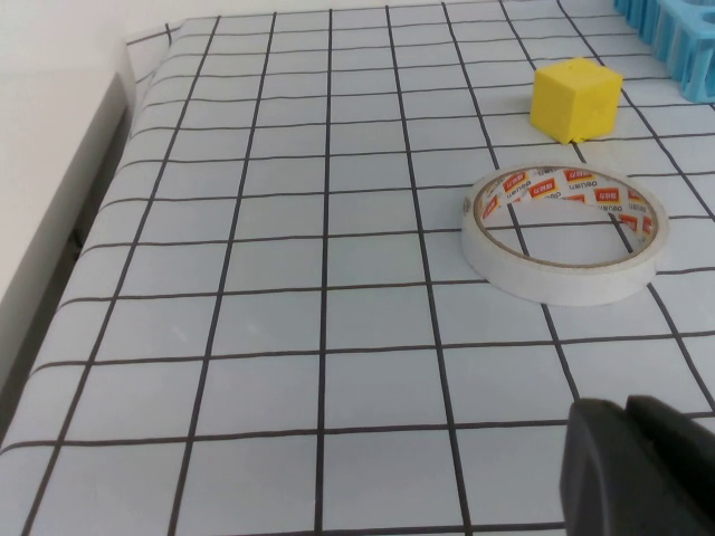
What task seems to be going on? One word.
Grasping

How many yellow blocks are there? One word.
One

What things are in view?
A roll of tape, a yellow block, part of a light blue plastic object and a dark gripper tip are in view on and around a white surface with a black grid.

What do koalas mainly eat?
Koalas mainly eat eucalyptus leaves.

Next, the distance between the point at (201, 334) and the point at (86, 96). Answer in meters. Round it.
0.39

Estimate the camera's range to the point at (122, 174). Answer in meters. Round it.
0.42

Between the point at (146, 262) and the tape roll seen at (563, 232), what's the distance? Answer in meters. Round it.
0.21

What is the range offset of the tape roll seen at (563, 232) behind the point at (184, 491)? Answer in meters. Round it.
0.11

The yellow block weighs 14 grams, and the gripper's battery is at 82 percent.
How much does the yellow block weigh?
14 grams

